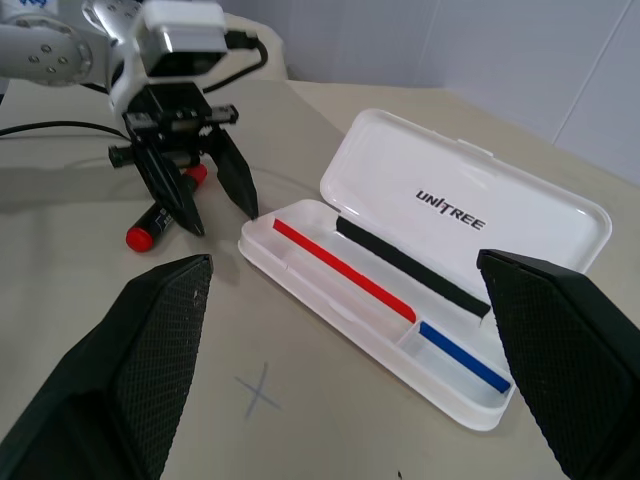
### Which lies at a shorter distance from the camera: the surface at (445,201) or the surface at (66,286)?
The surface at (66,286).

### Which is closer to the camera if you compare the surface at (491,203) and the surface at (175,39)?
The surface at (175,39).

### Checking: how far is the surface at (188,321) from my camera right now in m? No need to be exact.
About 0.08 m.

### How far is the surface at (180,297) from where the picture was taken in m? No need to be exact.
About 0.08 m.

